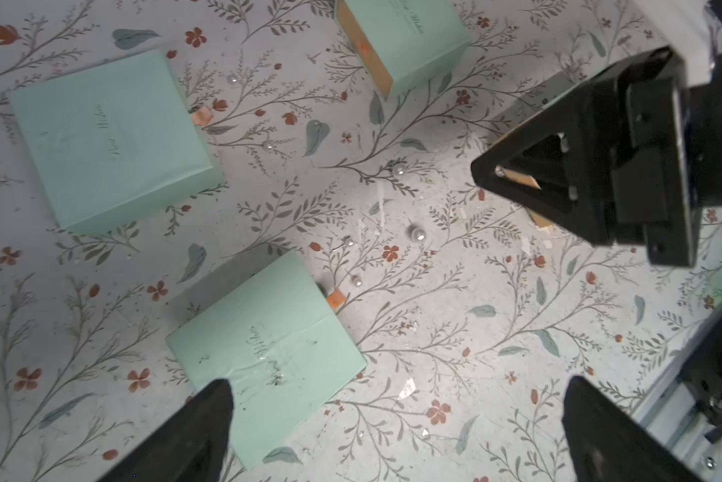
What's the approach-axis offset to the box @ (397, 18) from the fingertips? It's 26.6 cm.
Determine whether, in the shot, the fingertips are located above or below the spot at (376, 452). In the shot, the fingertips are above the spot at (376, 452).
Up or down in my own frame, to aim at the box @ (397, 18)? Head up to aim at the box @ (397, 18).
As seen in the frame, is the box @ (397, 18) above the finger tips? Yes.
